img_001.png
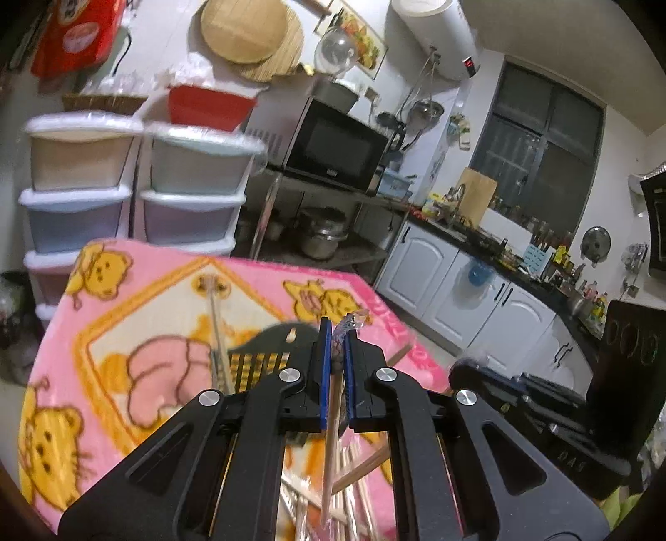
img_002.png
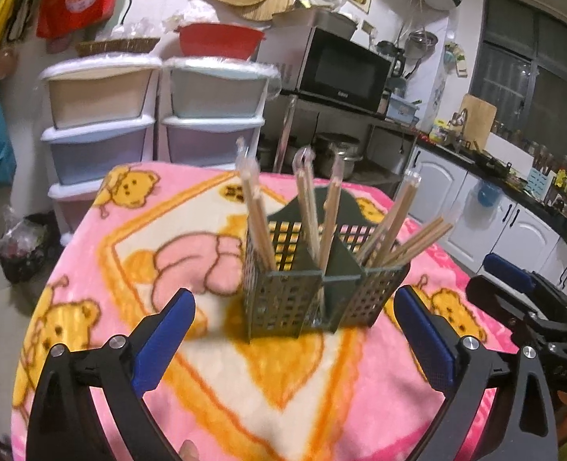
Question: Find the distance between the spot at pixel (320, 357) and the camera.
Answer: That's 0.26m.

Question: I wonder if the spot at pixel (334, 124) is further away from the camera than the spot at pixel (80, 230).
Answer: yes

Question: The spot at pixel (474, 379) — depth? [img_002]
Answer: 0.05m or so.

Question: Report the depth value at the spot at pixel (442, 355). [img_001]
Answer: The depth is 1.60m.

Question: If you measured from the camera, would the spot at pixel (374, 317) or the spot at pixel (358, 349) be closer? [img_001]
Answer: The spot at pixel (358, 349) is nearer.

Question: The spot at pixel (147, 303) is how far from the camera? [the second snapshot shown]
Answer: I'd estimate 0.26m.

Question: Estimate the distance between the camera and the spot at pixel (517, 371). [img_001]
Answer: Maybe 1.31m.

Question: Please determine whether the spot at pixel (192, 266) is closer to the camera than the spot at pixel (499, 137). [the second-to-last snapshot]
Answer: yes

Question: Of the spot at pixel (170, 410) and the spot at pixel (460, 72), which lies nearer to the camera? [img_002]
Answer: The spot at pixel (170, 410), by the look of it.

